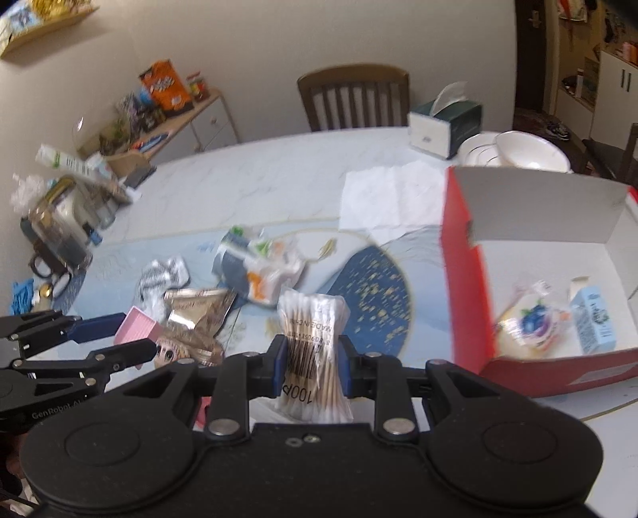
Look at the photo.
The blue mat near (x=375, y=303) lies at roughly 31.7 centimetres from the camera.
The distance from the camera to the paper sheet near (x=391, y=195) comes out to 41.7 centimetres.
The distance from the camera to the brown wrapper near (x=195, y=315) comes out to 31.3 centimetres.
Between the open red box near (x=467, y=263) and the silver foil pack near (x=163, y=279), the one more in the foreground is the open red box.
From the camera's viewpoint, the farther of the chair near (x=355, y=96) and the tissue box near (x=445, y=124) is the chair.
The photo places point (x=421, y=89) at a depth of 99.5 centimetres.
The depth at point (x=226, y=253) is 34.9 centimetres.
From the lens, point (x=174, y=75) is about 86.9 centimetres away.
